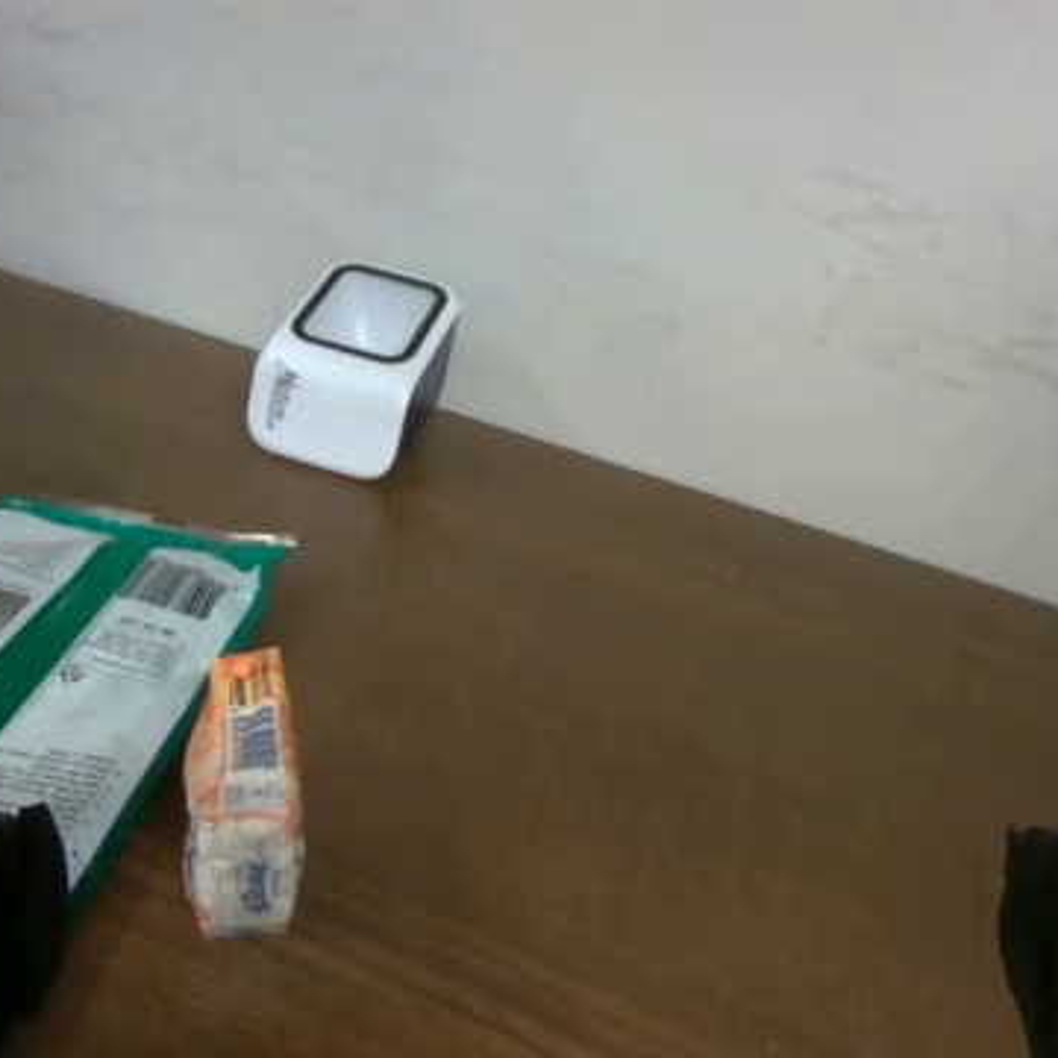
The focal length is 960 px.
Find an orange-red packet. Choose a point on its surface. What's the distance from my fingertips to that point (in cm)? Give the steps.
Where the fingertips would meet: at (509, 876), depth ≈ 9.5 cm
Orange-red packet: at (242, 862), depth ≈ 26.1 cm
Forward = object depth − fingertip depth = 26.1 − 9.5 = 16.6 cm
Right of the fingertips ≈ -7.4 cm
Down from the fingertips ≈ 5.8 cm
Straight-line distance = √(forward² + right² + down²) = √(16.6² + (-7.4)² + 5.8²) = 19.1 cm
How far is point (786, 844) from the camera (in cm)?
36.2
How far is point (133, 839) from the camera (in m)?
0.301
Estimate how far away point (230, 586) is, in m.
0.401
